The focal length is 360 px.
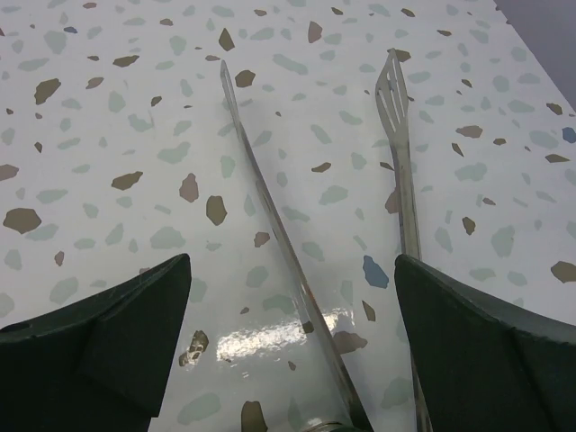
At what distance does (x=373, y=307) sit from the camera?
200 mm

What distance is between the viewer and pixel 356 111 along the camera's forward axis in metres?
0.26

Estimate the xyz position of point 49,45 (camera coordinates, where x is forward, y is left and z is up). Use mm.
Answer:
(267, 187, 134)

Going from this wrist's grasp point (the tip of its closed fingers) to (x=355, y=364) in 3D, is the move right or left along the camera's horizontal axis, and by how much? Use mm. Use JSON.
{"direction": "right", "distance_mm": 33}

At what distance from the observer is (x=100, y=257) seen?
19.9 centimetres

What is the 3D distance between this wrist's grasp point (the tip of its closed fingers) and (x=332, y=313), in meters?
0.06

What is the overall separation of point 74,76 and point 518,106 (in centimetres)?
34.0

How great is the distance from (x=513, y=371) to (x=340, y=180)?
175 mm

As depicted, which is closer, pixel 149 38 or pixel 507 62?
pixel 149 38

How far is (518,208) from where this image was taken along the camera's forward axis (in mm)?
237

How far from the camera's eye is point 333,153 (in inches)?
9.58

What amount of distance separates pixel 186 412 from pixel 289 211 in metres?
0.12

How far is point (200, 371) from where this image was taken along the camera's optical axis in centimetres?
17.8

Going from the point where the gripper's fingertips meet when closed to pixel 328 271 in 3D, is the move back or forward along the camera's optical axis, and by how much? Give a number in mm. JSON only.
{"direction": "forward", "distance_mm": 57}

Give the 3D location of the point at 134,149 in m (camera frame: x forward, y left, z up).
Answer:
(0.232, 0.106, 0.047)

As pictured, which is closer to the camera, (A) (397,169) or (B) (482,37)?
(A) (397,169)

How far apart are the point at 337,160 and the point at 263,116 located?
6.2 centimetres

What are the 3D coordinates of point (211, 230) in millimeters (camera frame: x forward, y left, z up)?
(212, 50, -6)

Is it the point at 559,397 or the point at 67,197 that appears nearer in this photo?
the point at 559,397

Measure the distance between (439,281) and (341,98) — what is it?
0.19m

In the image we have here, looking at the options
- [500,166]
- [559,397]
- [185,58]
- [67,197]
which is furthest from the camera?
[185,58]

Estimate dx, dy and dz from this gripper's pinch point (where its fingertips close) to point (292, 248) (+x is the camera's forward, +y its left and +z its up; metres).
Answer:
(0.061, 0.000, 0.002)

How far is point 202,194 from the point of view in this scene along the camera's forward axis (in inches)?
8.73

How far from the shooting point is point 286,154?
24.0 centimetres

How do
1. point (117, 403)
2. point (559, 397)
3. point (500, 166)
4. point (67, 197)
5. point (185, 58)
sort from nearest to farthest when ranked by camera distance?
point (559, 397) < point (117, 403) < point (67, 197) < point (500, 166) < point (185, 58)

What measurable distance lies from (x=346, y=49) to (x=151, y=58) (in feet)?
0.51

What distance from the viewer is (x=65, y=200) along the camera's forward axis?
212mm
